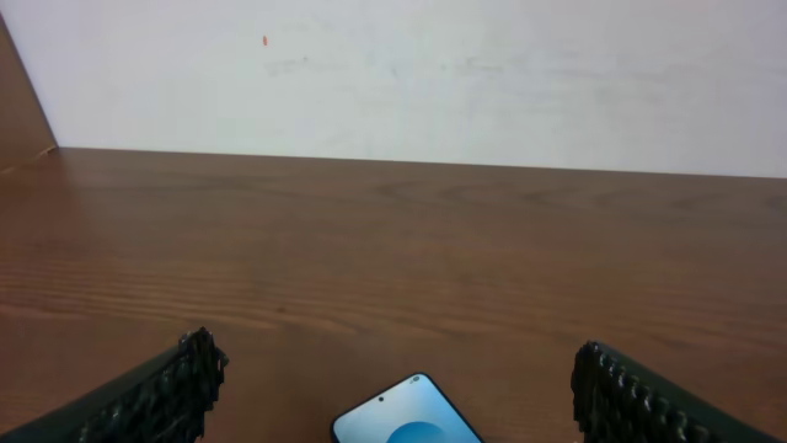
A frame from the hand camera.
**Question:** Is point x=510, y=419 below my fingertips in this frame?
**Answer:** yes

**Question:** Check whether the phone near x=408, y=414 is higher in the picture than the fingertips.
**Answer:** no

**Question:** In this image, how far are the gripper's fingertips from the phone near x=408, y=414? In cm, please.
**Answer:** 18.0 centimeters

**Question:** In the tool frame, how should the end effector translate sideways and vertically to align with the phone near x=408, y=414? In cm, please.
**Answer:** right by 0.8 centimeters, down by 14.8 centimeters

